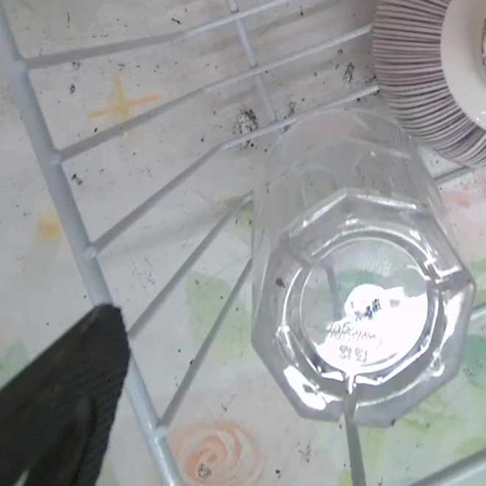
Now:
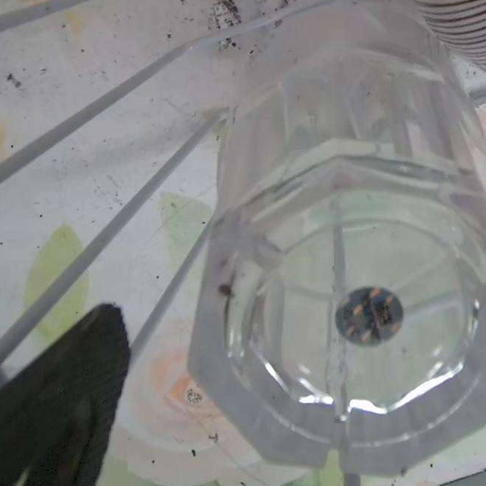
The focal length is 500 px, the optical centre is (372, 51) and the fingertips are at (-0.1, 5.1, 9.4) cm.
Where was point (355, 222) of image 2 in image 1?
[358, 238]
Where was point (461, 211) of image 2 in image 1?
[424, 230]
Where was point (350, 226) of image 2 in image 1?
[355, 241]
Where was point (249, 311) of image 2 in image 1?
[292, 301]
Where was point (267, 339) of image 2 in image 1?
[300, 326]
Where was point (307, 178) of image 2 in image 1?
[326, 207]
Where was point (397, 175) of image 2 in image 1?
[383, 206]
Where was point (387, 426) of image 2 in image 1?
[380, 392]
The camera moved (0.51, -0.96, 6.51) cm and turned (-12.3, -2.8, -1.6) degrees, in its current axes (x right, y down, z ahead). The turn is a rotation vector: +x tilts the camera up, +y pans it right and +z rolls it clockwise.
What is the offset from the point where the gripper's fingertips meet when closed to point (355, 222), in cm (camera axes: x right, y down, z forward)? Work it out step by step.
In image 1: (358, 238)
Lens distortion: small
Without the rotation = (358, 238) rotated by (12.3, 2.8, 1.6) degrees = (379, 123)
Parallax in y = 123 - 222 = -99 px
Pixels from centre = 123 - 51 = 72 px
Depth = (focal length * move down - pixels from centre * move ahead) / parallax = (500 * (-0.96) - 72 * 6.51) / (-99) = (-480 - 468.72) / (-99) = -948.72 / (-99) = 9.6 cm
Right of the camera ~ -0.3 cm
Down from the camera ~ 3.1 cm
From the fingertips = (right, down, depth) - fingertips = (-0.3, 3.1, 9.6) - (-0.1, 5.1, 9.4) = (-0.2, -2.0, 0.2) cm
Would the fingertips close on that exact spot? maybe
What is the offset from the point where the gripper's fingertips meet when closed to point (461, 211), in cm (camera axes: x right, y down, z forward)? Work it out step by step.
In image 1: (424, 230)
Lens distortion: small
Without the rotation = (424, 230) rotated by (12.3, 2.8, 1.6) degrees = (442, 118)
Parallax in y = 118 - 211 = -93 px
Pixels from centre = 118 - 51 = 67 px
Depth = (focal length * move down - pixels from centre * move ahead) / parallax = (500 * (-0.96) - 67 * 6.51) / (-93) = (-480 - 436.17) / (-93) = -916.17 / (-93) = 9.9 cm
Right of the camera ~ 1.8 cm
Down from the camera ~ 3.0 cm
From the fingertips = (right, down, depth) - fingertips = (1.8, 3.0, 9.9) - (-0.1, 5.1, 9.4) = (1.9, -2.1, 0.5) cm
Would the fingertips close on that exact spot? maybe
